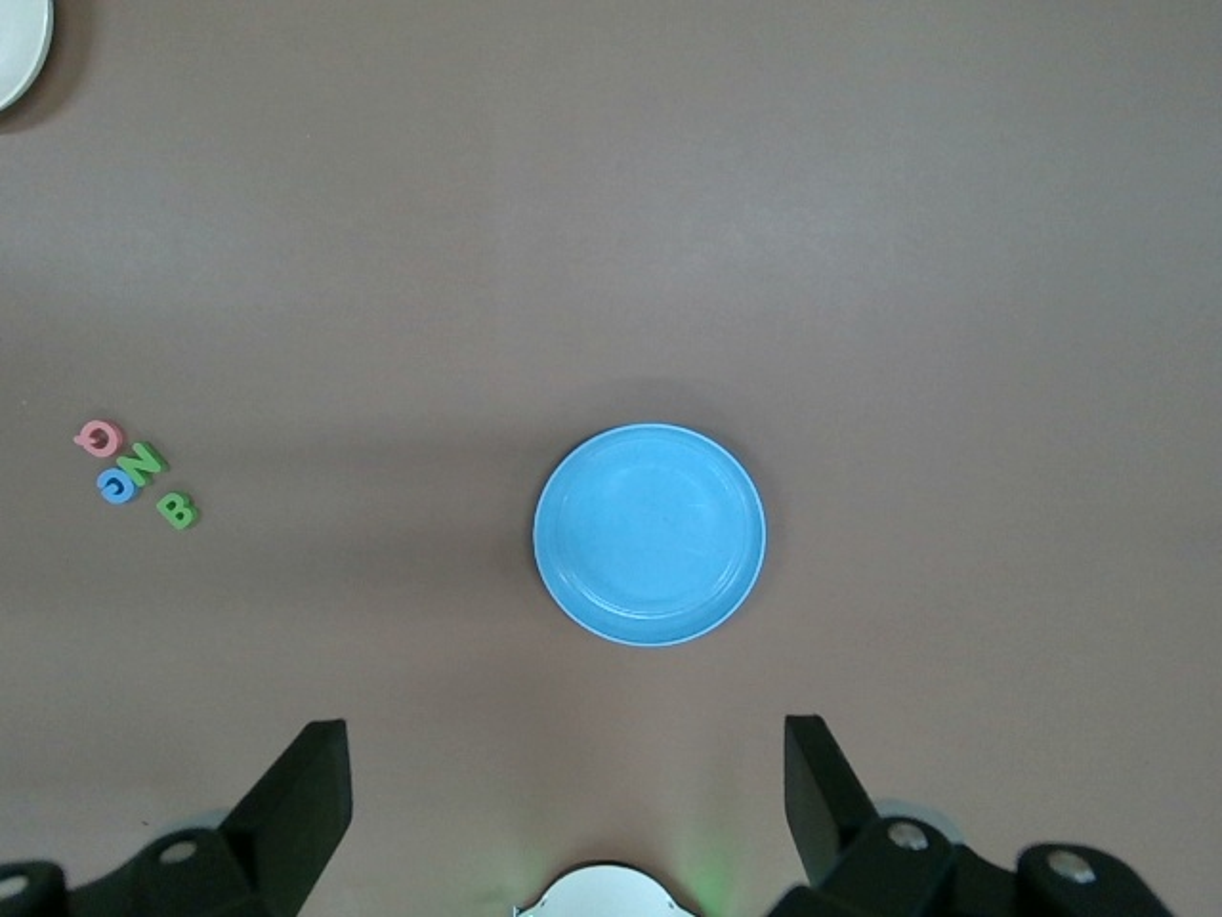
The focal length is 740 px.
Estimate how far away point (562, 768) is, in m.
0.702
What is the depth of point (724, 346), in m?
0.623
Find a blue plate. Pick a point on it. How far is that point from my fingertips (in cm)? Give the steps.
Where the fingertips would meet: at (566, 730), depth ≈ 16.4 cm
Blue plate: at (652, 535), depth ≈ 65.1 cm
Forward = object depth - fingertip depth = 65.1 - 16.4 = 48.7 cm
Right of the fingertips ≈ 4.3 cm
Down from the fingertips ≈ 0.6 cm
Total distance = √(forward² + right² + down²) = √(48.7² + 4.3² + 0.6²) = 48.9 cm
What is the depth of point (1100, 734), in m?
0.681
